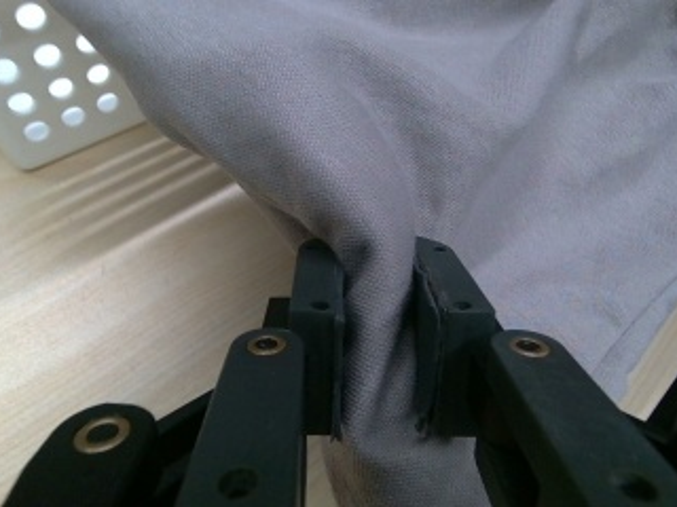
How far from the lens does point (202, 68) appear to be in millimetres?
86

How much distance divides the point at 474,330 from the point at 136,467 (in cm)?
5.3

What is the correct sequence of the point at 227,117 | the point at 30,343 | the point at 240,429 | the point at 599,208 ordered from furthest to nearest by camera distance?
the point at 599,208, the point at 30,343, the point at 227,117, the point at 240,429

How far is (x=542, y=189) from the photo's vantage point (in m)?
0.18

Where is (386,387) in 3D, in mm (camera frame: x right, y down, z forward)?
(9, 27, 91)

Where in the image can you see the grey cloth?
(477,136)

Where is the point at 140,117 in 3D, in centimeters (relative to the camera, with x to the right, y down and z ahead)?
(-9.4, -6.5, 21.7)

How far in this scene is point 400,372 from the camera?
0.09m

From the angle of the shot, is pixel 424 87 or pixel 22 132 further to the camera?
pixel 22 132

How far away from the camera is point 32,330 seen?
17.0 cm

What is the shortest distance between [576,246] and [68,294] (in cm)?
20.0

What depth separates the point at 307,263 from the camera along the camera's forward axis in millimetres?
91

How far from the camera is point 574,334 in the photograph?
16.8 cm

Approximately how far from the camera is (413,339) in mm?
95

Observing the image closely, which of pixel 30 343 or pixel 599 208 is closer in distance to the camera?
pixel 30 343

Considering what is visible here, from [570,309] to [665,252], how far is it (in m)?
0.06

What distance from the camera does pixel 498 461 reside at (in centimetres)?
6.9

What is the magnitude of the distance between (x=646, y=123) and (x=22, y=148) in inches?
10.77
